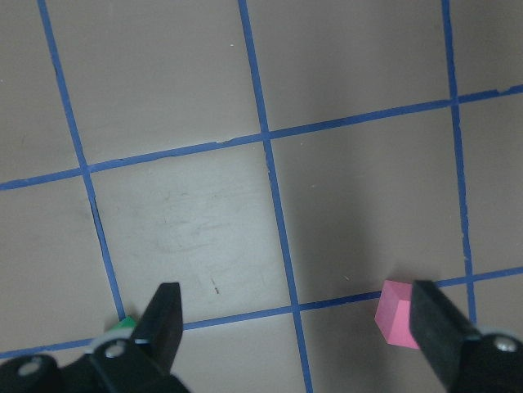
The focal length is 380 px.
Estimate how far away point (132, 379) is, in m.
0.084
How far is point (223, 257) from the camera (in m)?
0.509
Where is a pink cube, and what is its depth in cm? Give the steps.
Position in the image: (393, 314)
Edges: (390, 281), (398, 345)
Apparent size = √((398 − 390)² + (345 − 281)²) = 64 px
Real size ≈ 7.9 cm
Depth = focal length × real size ÷ apparent size = 380 × 7.9 ÷ 64 = 46.9 cm
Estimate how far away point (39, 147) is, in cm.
48.3
